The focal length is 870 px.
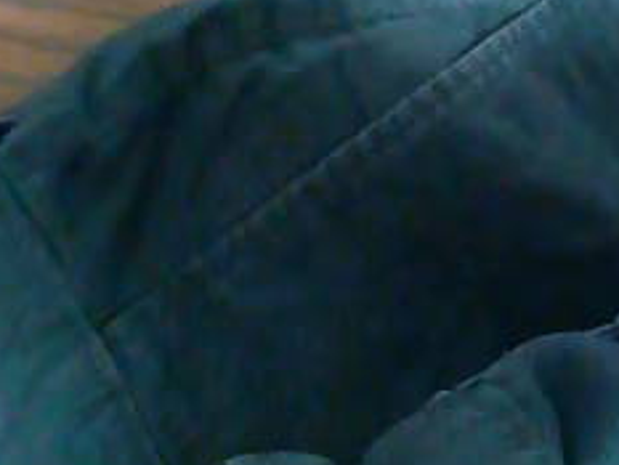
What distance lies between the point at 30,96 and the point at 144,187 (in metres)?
0.03

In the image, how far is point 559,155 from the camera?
250mm

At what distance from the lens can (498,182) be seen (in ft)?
0.80

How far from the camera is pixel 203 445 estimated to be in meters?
0.21

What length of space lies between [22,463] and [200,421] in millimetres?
39

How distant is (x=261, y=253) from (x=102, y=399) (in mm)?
51

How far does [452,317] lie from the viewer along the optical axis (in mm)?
236

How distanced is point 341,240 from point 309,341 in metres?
0.03

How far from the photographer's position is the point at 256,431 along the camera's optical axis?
21.9 centimetres

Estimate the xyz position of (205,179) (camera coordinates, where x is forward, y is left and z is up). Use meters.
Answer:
(0.228, 0.024, 0.013)

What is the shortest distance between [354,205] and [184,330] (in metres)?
0.05

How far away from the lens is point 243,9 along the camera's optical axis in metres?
0.24

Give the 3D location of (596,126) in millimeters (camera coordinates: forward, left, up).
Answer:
(256, -87, 33)

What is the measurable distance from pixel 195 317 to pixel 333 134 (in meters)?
0.06

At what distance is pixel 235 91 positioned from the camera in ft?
0.76

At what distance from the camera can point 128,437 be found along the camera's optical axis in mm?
213

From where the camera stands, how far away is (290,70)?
237 millimetres

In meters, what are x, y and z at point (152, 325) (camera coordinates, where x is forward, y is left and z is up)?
(0.220, 0.036, -0.023)
